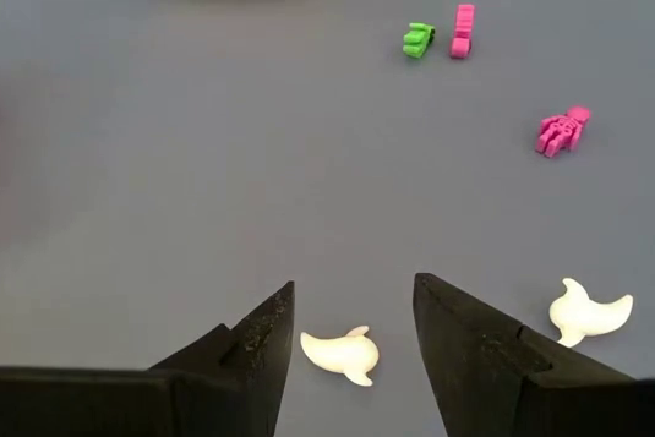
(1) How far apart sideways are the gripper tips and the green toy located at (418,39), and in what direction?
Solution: 6.0 cm right
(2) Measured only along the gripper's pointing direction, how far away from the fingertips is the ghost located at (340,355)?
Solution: 2.6 cm
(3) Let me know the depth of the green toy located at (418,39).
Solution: 25.3 cm
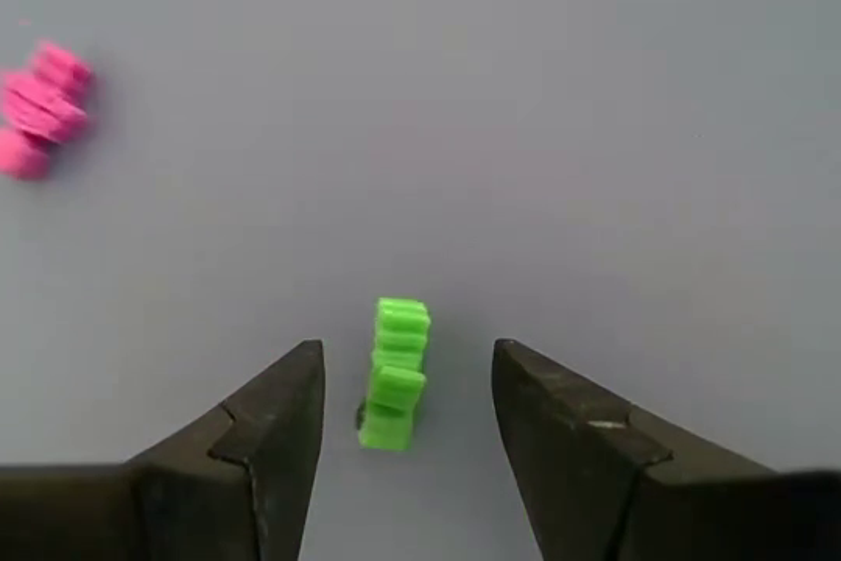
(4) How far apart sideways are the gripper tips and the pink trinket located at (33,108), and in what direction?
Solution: 9.2 cm left
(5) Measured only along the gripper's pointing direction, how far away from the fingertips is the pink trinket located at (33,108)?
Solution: 3.5 cm
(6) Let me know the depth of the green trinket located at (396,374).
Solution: 10.8 cm
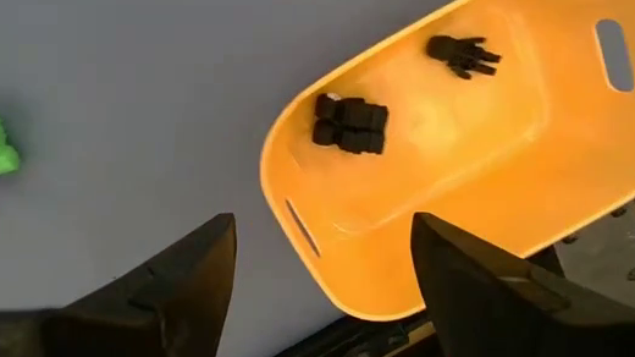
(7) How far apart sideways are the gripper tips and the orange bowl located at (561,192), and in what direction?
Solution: 11.2 cm right
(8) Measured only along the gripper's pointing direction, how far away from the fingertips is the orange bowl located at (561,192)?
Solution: 6.9 cm
